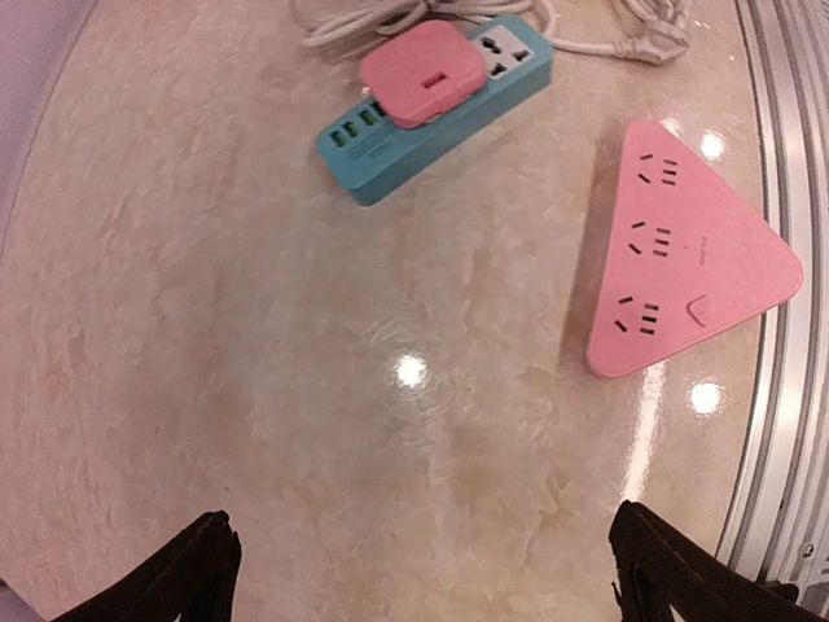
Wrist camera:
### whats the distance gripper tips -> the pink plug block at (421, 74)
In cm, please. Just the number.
23.4

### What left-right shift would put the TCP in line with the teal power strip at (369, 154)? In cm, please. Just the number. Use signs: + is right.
-2.7

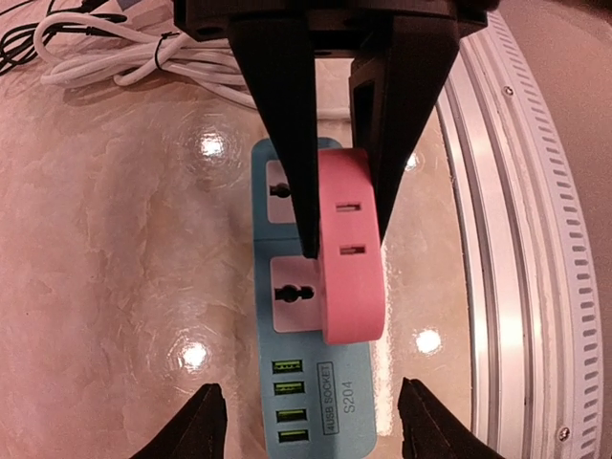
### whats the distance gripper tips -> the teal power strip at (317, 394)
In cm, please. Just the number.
4.2

